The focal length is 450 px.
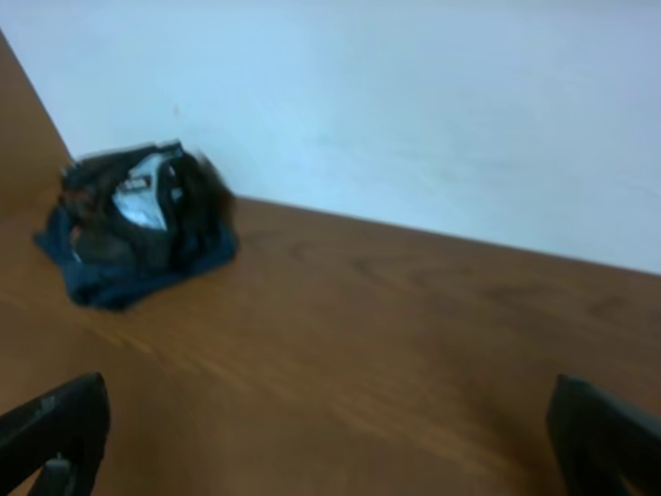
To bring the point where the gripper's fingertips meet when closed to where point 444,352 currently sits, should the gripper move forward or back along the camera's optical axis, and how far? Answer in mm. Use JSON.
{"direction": "forward", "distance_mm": 483}

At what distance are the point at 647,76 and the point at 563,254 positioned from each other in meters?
0.270

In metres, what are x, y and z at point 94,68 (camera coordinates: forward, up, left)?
(0.787, 0.321, 0.422)

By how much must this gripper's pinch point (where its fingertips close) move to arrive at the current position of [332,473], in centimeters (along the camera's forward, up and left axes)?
(38.8, -20.9, -0.3)

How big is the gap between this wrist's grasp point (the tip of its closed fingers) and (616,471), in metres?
0.054

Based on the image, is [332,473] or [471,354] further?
[471,354]

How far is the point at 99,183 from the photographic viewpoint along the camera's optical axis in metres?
0.696

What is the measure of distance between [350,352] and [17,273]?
0.608 meters

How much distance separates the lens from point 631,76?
1.590 feet

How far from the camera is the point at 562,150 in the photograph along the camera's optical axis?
566 millimetres

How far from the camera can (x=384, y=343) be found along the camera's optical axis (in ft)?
1.952

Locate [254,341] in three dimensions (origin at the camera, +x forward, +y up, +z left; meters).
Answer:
(0.619, -0.129, 0.106)

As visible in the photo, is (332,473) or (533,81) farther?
(533,81)

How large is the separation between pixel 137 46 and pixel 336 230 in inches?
17.55

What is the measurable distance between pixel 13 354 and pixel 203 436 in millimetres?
338

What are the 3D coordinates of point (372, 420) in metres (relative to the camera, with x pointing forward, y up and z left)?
(0.521, -0.201, -0.049)

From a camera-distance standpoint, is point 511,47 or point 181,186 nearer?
point 511,47

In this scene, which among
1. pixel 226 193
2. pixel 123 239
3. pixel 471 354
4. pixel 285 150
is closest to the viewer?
pixel 471 354

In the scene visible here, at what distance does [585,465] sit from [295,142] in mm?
682

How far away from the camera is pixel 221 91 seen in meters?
0.715

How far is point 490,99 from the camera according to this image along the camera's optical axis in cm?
55.9

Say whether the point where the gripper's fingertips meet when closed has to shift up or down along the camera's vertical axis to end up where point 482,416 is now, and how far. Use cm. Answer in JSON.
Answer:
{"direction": "down", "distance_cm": 15.8}

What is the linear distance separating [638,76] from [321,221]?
488mm

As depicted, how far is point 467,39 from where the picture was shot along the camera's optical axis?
0.524m

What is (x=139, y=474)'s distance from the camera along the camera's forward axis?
499 millimetres

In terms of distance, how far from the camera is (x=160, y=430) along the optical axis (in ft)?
1.757

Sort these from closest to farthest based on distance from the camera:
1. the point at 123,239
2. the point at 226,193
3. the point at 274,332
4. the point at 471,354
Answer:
1. the point at 471,354
2. the point at 274,332
3. the point at 123,239
4. the point at 226,193
